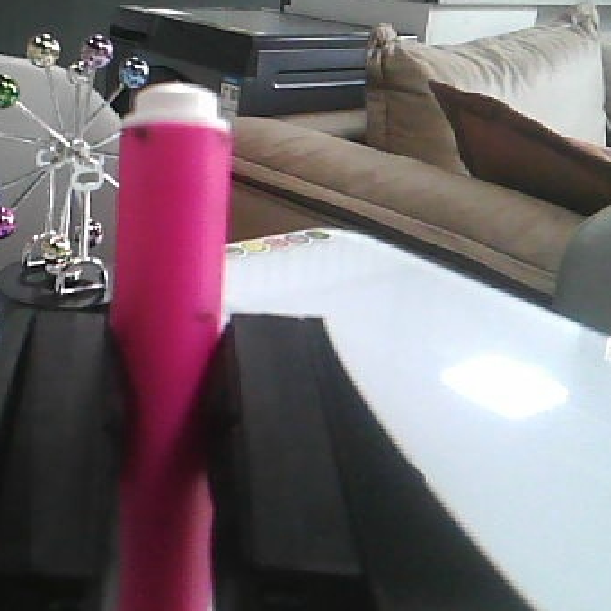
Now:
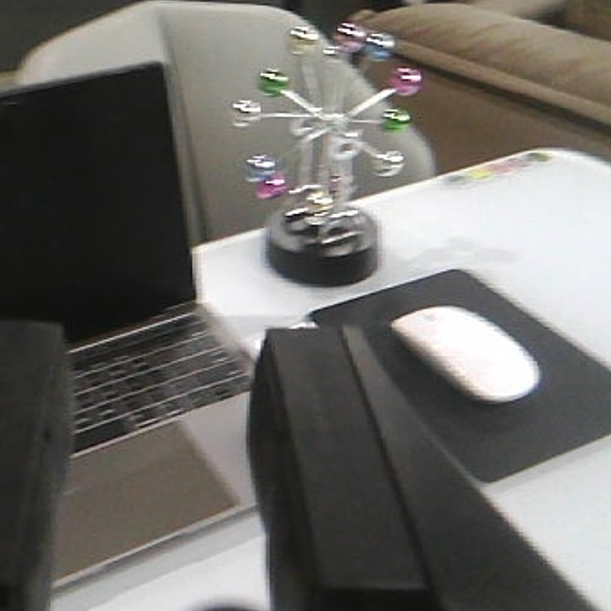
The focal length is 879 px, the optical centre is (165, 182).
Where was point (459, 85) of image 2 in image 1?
[263, 193]
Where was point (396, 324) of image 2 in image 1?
hidden
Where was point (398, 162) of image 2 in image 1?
hidden
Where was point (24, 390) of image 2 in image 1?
on the gripper
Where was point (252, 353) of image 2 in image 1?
out of view
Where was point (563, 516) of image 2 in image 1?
hidden
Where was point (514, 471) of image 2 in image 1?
hidden
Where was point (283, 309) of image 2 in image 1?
out of view
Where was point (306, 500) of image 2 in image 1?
on the gripper
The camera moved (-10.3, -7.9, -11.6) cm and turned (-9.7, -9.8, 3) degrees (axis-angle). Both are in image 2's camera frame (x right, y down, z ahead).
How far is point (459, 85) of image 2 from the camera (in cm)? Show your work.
Same point in image 1: (263, 193)
Lens distortion: small
Corrected for the turn = (263, 193) rotated by (9.7, 9.8, -3) degrees = (419, 31)
Disparity in y = 31 - 85 = -54 px
Pixels from centre = 31 - 182 = -151 px
Depth = (focal length * move down - pixels from centre * move ahead) / disparity = (879 * (-7.9) - (-151) * (-11.6)) / (-54) = (-6944.1 - 1751.6) / (-54) = -8695.7 / (-54) = 161.0 cm
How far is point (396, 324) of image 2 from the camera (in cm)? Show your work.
Same point in image 1: hidden, so can't triangulate
Estimated depth ≈ 67.9 cm
